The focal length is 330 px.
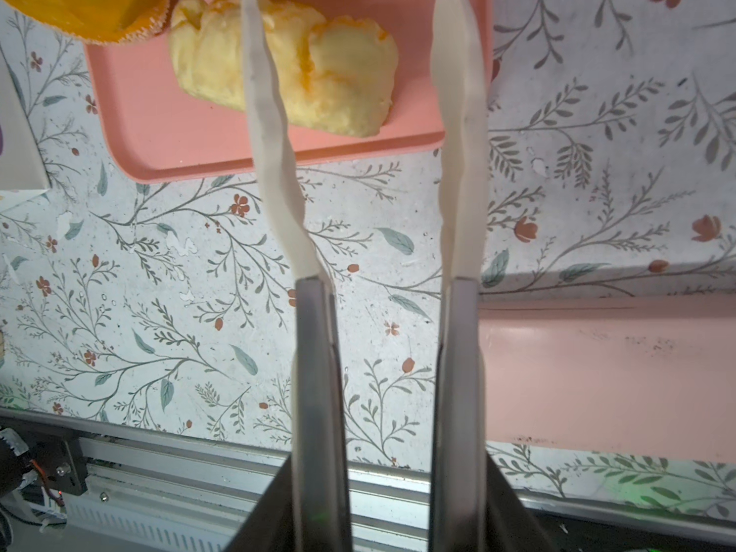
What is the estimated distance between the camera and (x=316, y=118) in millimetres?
145

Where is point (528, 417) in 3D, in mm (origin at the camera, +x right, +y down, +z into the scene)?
(84, 69, 169)

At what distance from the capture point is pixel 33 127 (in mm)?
295

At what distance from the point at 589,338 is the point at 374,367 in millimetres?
132

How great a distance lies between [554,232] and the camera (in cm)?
17.2

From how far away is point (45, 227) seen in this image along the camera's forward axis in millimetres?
319

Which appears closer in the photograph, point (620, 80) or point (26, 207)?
point (620, 80)

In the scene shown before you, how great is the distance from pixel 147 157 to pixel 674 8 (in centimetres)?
32.3

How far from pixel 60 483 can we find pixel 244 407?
275 millimetres

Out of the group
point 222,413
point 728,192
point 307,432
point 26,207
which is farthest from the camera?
point 26,207

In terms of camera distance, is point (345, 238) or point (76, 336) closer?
point (345, 238)

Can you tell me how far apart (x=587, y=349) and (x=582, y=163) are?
0.087m

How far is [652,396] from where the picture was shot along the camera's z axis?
0.145 meters

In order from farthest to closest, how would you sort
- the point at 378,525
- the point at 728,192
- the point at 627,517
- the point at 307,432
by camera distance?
the point at 378,525
the point at 627,517
the point at 728,192
the point at 307,432

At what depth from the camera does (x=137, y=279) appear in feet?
0.958

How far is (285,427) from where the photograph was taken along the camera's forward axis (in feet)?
0.891

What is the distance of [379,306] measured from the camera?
0.718ft

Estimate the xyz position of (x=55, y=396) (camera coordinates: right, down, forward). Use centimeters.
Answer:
(-32.5, 11.7, 37.5)

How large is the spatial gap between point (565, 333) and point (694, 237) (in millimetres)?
79

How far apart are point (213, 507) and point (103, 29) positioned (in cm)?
34.9

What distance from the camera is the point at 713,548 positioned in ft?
0.584

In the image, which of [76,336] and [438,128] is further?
[76,336]

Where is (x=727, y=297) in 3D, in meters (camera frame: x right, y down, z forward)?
(0.169, 0.010, 0.145)
